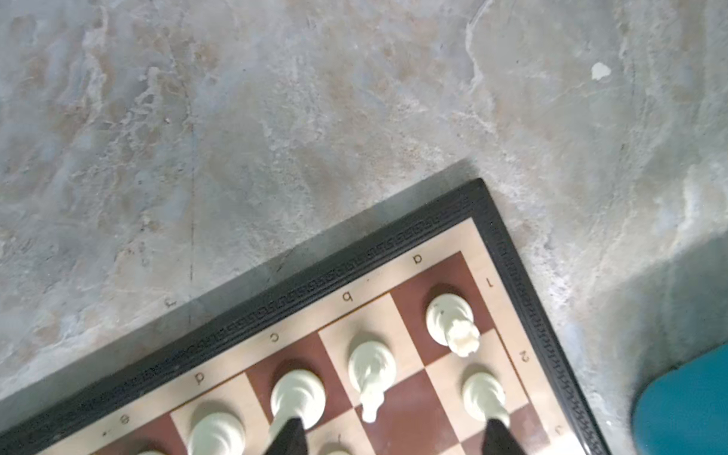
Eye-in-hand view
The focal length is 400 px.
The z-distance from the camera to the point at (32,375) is 17.9 cm.
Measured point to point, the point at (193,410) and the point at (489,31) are 18.7 cm apart.
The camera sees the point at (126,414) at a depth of 16.3 cm.
